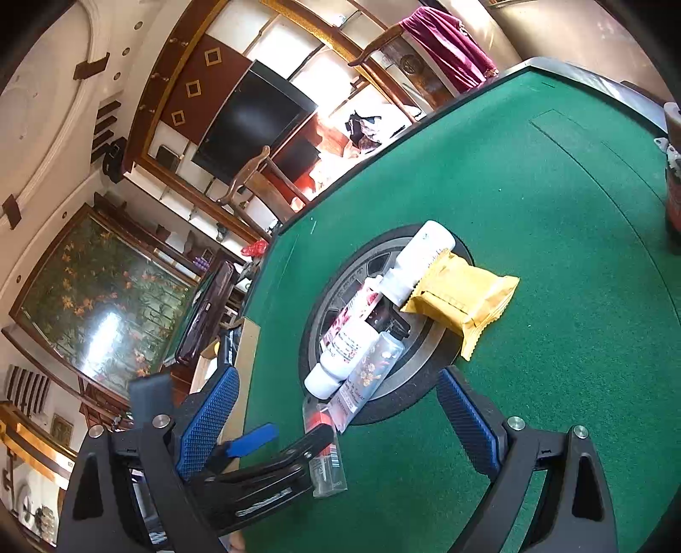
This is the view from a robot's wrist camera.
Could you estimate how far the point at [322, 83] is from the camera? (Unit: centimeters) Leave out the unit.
153
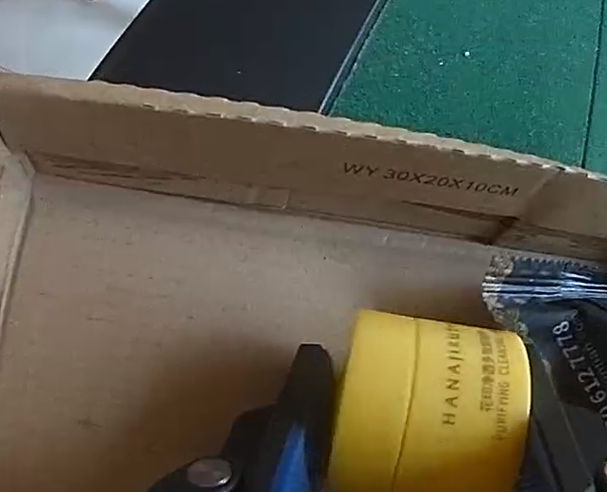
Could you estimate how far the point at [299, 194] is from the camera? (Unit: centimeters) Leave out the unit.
14
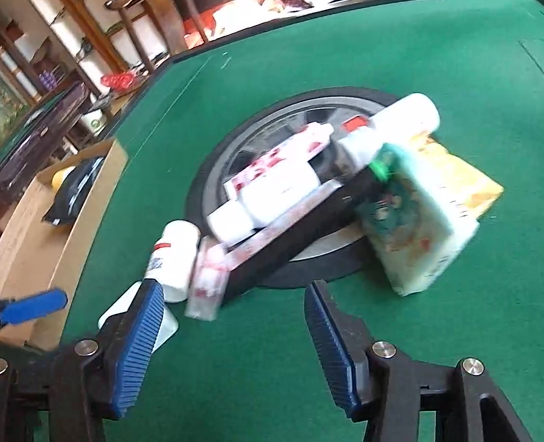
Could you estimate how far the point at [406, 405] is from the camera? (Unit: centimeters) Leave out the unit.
6
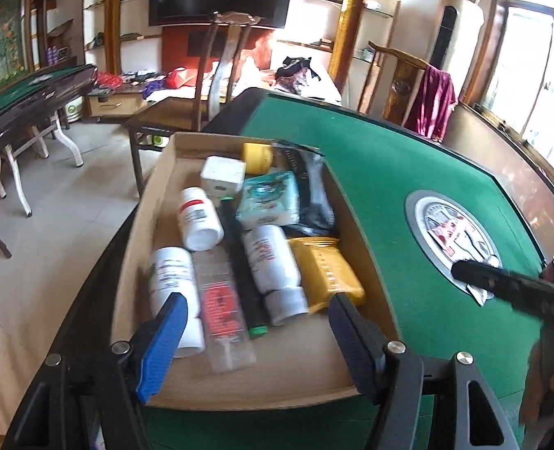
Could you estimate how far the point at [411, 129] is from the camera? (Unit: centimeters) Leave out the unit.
114
